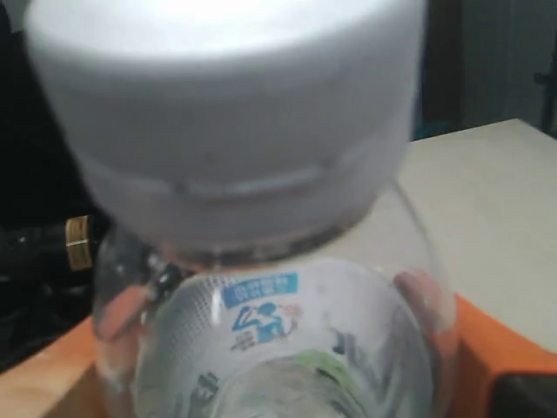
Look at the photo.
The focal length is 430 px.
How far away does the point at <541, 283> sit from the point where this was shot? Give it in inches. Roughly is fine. 20 in
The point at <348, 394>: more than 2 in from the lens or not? yes
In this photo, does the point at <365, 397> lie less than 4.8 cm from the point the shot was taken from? no
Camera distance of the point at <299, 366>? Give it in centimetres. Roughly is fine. 7 cm
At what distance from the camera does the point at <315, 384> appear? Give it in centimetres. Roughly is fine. 7 cm
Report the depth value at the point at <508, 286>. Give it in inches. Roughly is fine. 20 in
